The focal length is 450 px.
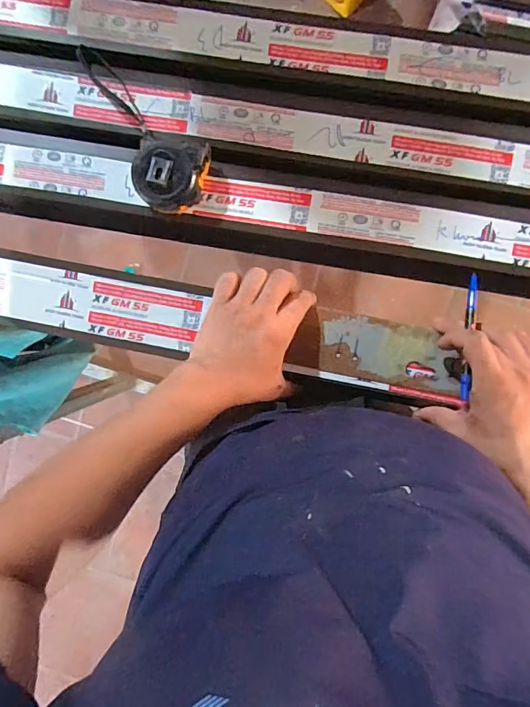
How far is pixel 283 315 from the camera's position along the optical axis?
46.0 cm

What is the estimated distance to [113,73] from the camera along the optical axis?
19.64 inches

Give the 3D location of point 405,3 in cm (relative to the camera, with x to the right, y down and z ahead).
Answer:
(40.9, -101.9, 131.2)

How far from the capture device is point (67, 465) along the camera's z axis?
0.367 m

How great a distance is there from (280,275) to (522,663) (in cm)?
35.7

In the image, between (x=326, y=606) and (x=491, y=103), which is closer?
(x=326, y=606)

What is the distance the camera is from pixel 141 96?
19.57 inches

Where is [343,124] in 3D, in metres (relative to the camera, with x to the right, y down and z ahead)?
(0.085, -0.246, 0.485)

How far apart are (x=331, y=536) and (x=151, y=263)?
134.4cm

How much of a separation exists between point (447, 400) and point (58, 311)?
451mm

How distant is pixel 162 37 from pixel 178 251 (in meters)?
0.980

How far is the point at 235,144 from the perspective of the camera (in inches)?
19.37

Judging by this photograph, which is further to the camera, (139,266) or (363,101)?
(139,266)

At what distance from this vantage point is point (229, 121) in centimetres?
49.2

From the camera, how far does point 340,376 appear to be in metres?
0.509

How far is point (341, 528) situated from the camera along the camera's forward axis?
25.8 centimetres

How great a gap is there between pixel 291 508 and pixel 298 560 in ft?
0.123

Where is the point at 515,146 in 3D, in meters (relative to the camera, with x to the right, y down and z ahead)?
(0.266, -0.220, 0.478)

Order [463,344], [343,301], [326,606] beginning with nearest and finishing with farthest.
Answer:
1. [326,606]
2. [463,344]
3. [343,301]

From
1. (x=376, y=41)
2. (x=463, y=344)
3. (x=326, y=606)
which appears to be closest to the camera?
(x=326, y=606)

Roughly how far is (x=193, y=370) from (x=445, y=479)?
25.1 cm

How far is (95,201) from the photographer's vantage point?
20.14 inches
